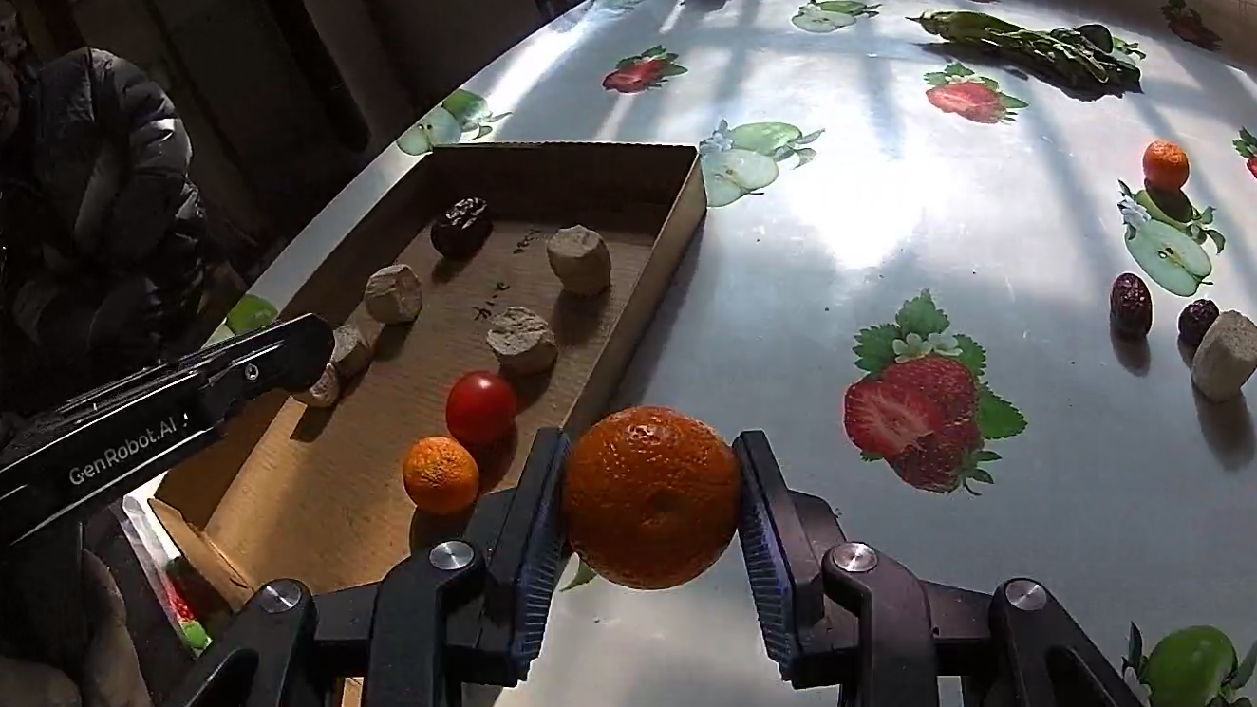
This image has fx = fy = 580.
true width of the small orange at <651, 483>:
32 mm
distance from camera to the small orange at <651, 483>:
98 mm
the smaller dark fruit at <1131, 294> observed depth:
188 mm
